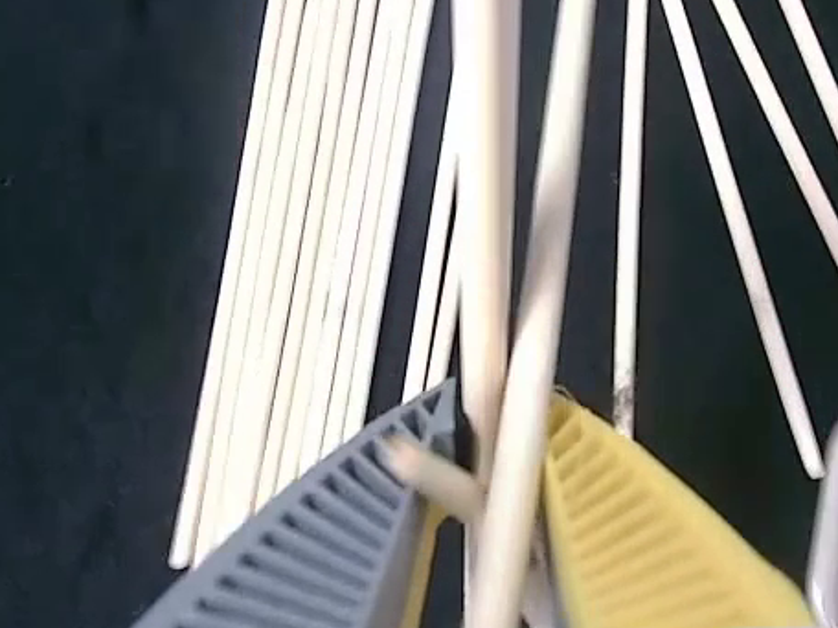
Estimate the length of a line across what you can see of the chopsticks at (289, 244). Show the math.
True size ~ 5.0 cm
Edges: (230, 234), (389, 262)
Size in the image = sqrt((389 - 230)**2 + (262 - 234)**2) = 161 px
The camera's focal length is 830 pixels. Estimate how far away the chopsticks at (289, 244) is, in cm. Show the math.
Distance = focal length * true size / size in the image = 830 * 5.0 / 161 = 25.8 cm
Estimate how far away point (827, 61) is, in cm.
24.5
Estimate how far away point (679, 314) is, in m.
0.241
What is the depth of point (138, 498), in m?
0.252
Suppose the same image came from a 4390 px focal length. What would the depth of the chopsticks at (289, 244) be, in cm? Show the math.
Distance = focal length * true size / size in the image = 4390 * 5.0 / 161 = 136.3 cm
